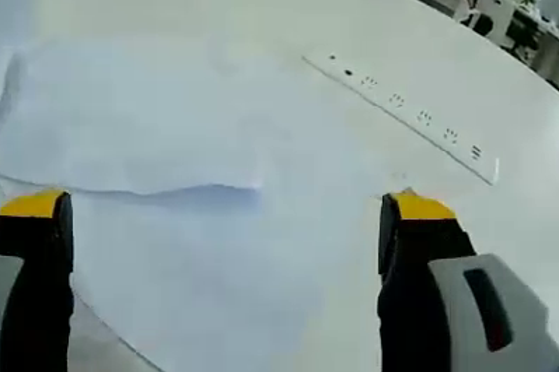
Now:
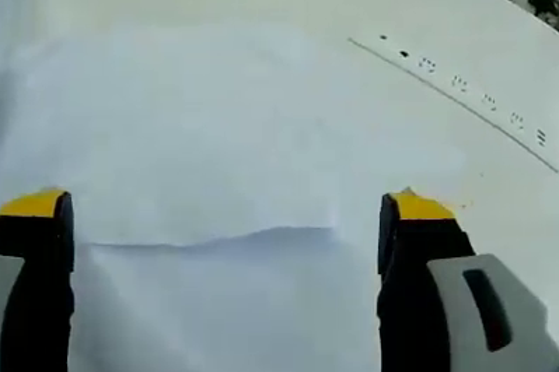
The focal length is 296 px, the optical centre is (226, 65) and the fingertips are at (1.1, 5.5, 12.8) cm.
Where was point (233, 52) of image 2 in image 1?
[203, 60]
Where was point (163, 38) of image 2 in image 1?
[146, 44]
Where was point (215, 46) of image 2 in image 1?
[189, 54]
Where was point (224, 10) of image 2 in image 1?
[200, 25]
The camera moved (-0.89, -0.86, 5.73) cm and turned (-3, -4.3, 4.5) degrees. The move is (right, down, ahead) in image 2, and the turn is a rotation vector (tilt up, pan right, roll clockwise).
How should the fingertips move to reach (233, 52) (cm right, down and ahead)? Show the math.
Match in image 1: (203, 60)
Lens distortion: small
Corrected for the turn = (203, 60) rotated by (3, 4.3, -4.5) degrees = (224, 45)
Shift in x = 224 - 233 = -9 px, too small to triangulate
Estimated depth ≈ 27.7 cm
Right of the camera = (x - centre x) * depth / focal length = (233 - 226) * 27.7 / 296 = 0.7 cm
Down from the camera = (y - centre y) * depth / focal length = (52 - 65) * 27.7 / 296 = -1.2 cm
From the fingertips = (right, down, depth) - fingertips = (0.7, -1.2, 27.7) - (1.1, 5.5, 12.8) = (-0.4, -6.7, 14.9) cm
If I closed now, would that point be between the fingertips? no
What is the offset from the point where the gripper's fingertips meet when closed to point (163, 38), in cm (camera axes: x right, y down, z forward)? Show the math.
Match in image 1: (146, 44)
Lens distortion: small
Corrected for the turn = (146, 44) rotated by (3, 4.3, -4.5) degrees = (167, 34)
Shift in x = 167 - 163 = 4 px, too small to triangulate
Estimated depth ≈ 29.8 cm
Right of the camera ≈ -6.5 cm
Down from the camera ≈ -2.8 cm
From the fingertips = (right, down, depth) - fingertips = (-6.5, -2.8, 29.8) - (1.1, 5.5, 12.8) = (-7.6, -8.3, 17.0) cm
If I closed now, would that point be between the fingertips? no
